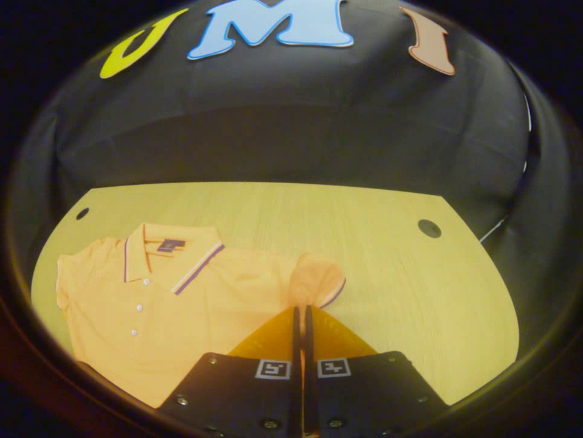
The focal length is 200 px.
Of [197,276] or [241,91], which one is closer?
[197,276]

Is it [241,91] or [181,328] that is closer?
[181,328]

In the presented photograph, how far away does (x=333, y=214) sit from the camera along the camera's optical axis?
1.070 feet

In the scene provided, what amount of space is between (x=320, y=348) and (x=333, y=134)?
0.389 metres

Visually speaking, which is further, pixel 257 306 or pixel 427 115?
pixel 427 115

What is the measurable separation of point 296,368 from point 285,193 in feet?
1.112

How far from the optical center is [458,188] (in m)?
0.391

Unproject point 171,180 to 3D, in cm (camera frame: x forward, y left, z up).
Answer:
(41.6, 30.5, 11.0)

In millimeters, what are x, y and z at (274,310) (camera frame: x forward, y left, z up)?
(190, 19, -113)

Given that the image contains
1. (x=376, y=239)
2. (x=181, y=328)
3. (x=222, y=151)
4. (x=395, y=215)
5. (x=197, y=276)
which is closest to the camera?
(x=181, y=328)

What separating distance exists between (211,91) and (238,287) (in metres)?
0.405

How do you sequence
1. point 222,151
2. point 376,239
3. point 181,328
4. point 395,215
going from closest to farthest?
point 181,328
point 376,239
point 395,215
point 222,151

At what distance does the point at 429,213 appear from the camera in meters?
0.336

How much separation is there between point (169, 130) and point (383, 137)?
1.544 ft

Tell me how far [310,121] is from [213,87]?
0.725 feet

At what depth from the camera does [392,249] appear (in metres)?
0.263

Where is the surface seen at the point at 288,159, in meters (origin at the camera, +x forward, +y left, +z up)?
(0.390, 0.008, 0.141)

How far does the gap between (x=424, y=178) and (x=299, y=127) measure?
1.085 feet

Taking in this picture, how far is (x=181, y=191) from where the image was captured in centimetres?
37.7

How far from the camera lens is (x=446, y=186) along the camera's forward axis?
0.395 m

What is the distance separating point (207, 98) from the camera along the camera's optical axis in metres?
0.295

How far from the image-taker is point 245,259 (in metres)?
0.248

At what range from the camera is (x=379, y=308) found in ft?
0.617
